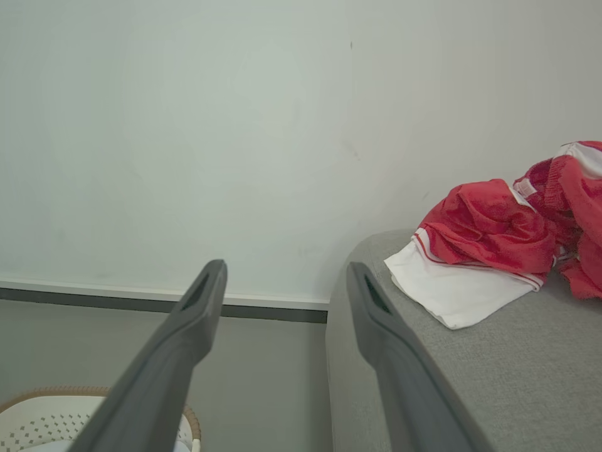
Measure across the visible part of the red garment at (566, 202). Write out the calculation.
Physical span: about 13.3 cm
Opposite edges: (547, 271), (584, 142)
Apparent span = sqrt((584 - 547)^2 + (271 - 142)^2) = 134 px
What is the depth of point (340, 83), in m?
0.510
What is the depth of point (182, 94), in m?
0.530
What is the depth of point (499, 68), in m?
0.483
